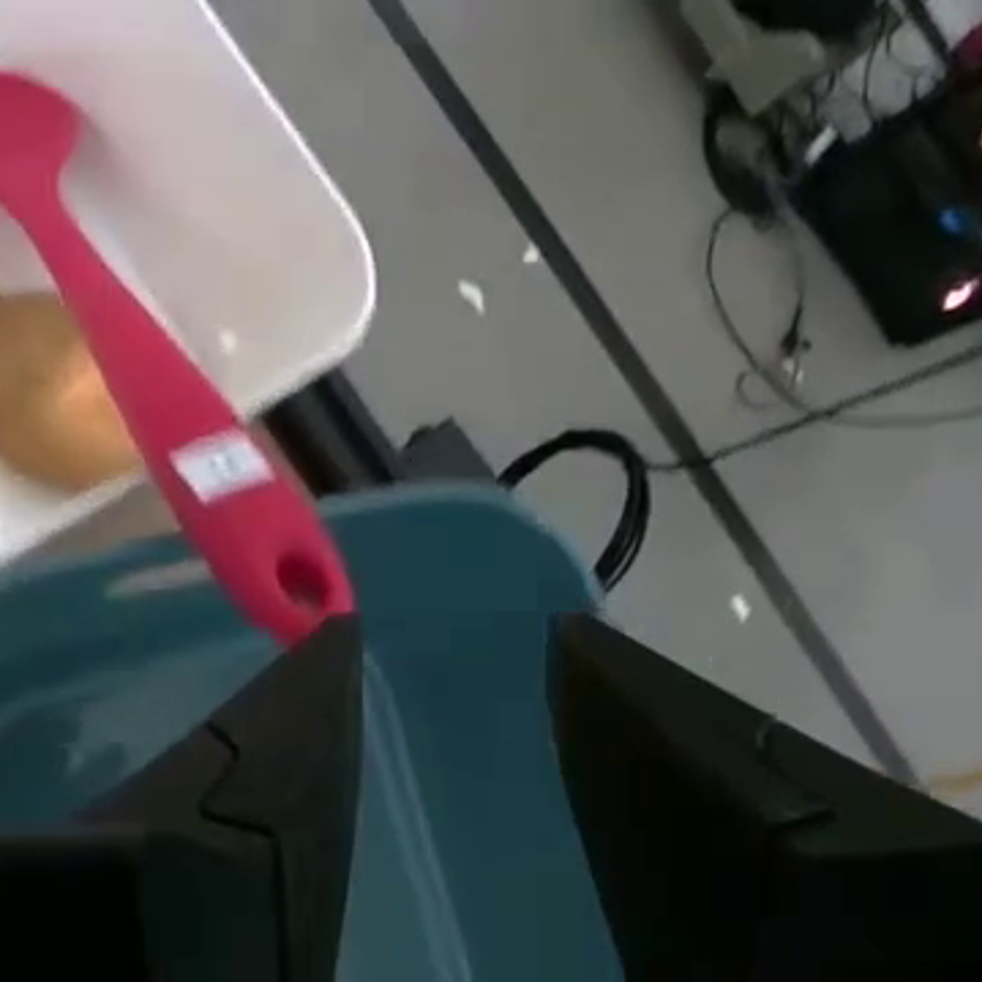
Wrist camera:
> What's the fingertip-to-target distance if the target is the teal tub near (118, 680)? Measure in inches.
Roughly 4.6 inches
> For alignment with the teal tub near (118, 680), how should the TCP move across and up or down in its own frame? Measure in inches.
Left by 2.7 inches, down by 2.1 inches
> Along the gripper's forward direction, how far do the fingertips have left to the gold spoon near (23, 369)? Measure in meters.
Roughly 0.096 meters
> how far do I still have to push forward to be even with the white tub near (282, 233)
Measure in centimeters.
Roughly 10.2 centimeters
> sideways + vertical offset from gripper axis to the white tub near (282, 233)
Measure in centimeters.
Left by 3.0 centimeters, up by 4.3 centimeters
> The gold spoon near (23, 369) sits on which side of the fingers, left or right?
Left
